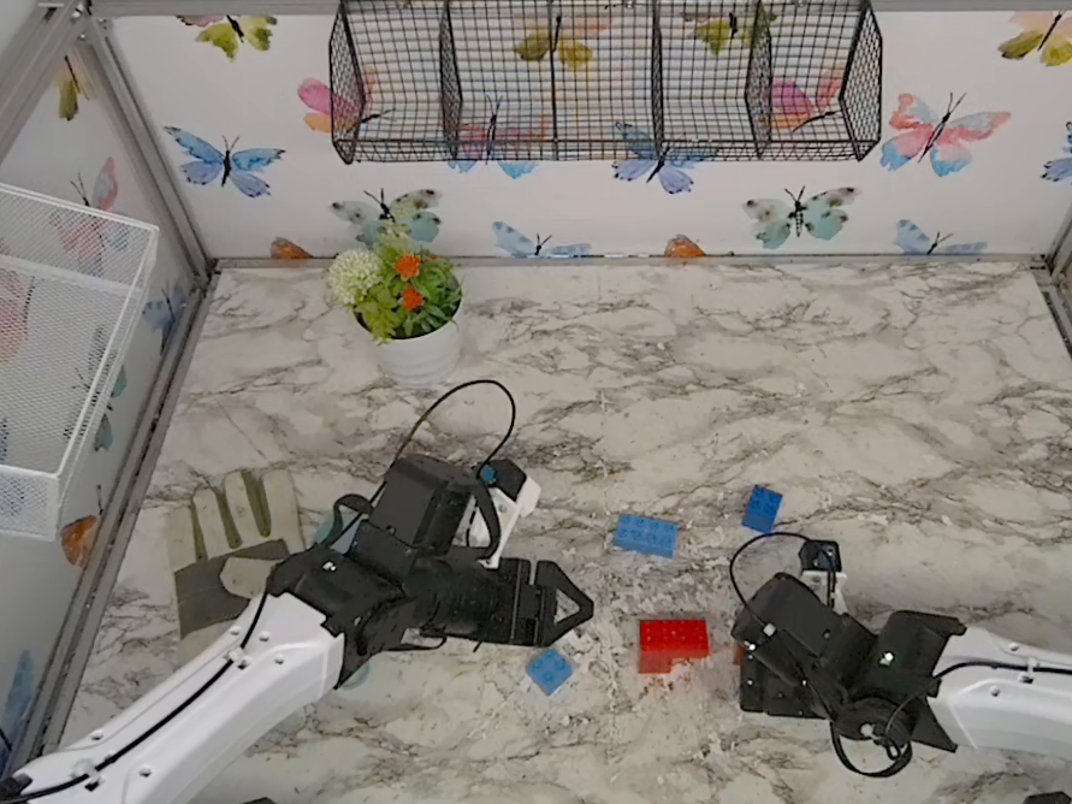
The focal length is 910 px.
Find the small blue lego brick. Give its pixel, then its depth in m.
(551, 667), 0.871 m
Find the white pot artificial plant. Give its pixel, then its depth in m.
(410, 308), 0.991 m
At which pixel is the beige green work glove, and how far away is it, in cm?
(240, 532), 96.8 cm
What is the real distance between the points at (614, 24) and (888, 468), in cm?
57.7
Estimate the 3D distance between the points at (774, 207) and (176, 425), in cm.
79.8
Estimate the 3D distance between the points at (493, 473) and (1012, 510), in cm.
59.5
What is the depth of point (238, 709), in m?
0.501
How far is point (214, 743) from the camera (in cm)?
48.7
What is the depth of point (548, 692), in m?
0.869
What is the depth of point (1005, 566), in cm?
95.5
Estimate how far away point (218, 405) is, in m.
1.087
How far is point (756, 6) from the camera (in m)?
0.942
